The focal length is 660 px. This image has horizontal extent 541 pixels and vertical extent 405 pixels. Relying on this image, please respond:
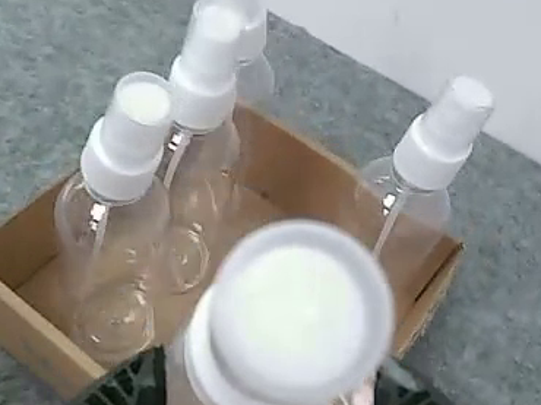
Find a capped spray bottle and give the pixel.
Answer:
(293, 303)

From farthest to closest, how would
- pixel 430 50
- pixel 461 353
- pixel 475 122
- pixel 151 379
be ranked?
1. pixel 430 50
2. pixel 461 353
3. pixel 475 122
4. pixel 151 379

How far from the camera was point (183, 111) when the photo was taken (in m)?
0.273

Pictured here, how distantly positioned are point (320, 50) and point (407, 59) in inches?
2.73

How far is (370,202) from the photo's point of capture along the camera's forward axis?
30.8cm

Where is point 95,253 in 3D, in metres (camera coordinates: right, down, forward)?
(-0.070, 0.021, 0.264)

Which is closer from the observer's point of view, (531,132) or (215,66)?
(215,66)

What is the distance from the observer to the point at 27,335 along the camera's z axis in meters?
0.278

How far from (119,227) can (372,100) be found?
0.304 metres

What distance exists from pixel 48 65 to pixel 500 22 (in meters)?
0.315

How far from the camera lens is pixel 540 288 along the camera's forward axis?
16.29 inches

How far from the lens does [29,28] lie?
471 millimetres

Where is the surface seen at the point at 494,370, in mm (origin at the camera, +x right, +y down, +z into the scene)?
(126, 95, 370)

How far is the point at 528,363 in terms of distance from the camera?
37.8cm

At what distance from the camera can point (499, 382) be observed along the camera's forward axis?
0.366m

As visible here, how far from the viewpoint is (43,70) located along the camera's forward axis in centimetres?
44.9
